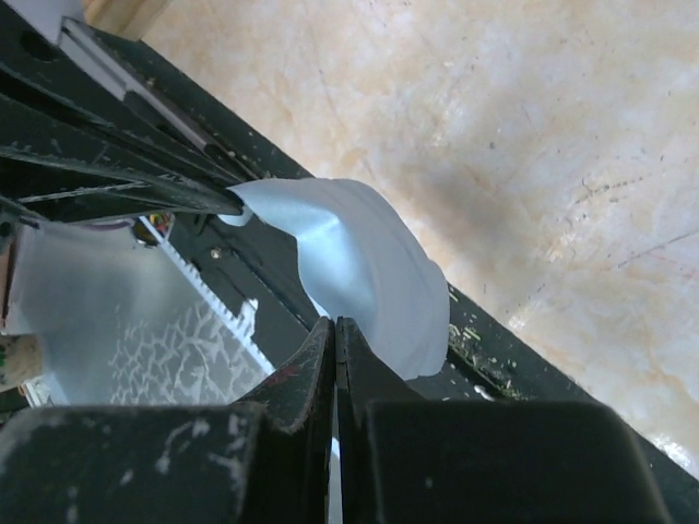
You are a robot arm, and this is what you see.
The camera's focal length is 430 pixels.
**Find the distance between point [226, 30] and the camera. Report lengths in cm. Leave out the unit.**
39.0

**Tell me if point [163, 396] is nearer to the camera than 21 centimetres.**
No.

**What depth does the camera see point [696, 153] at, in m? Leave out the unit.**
0.203

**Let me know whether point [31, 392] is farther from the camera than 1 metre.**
No.

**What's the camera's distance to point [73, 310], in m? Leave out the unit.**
0.601

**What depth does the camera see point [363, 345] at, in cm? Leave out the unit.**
11.2

